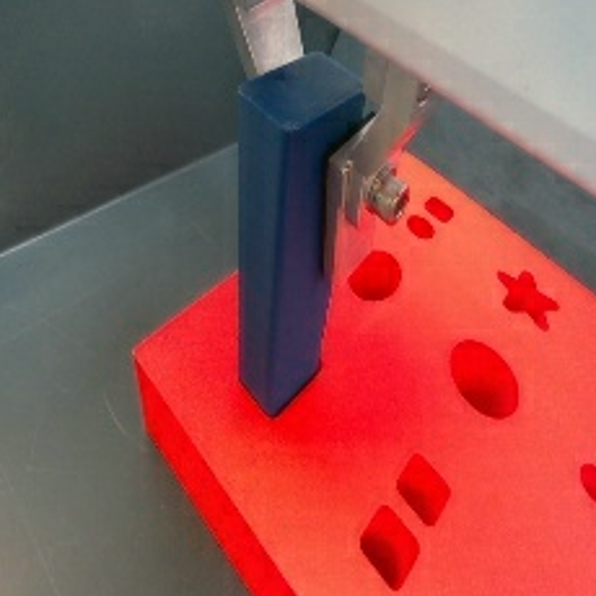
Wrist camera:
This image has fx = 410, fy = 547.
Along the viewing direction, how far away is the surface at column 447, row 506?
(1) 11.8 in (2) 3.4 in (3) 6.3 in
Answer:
3
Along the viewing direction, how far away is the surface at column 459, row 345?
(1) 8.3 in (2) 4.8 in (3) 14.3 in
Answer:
1
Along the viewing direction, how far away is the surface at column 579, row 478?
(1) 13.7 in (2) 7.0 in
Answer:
2
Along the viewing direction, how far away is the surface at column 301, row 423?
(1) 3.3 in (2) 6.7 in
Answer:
2
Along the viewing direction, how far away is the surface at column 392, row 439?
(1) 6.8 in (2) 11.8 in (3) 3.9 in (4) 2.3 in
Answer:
1
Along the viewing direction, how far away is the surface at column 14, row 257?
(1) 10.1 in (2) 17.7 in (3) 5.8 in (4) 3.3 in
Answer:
1
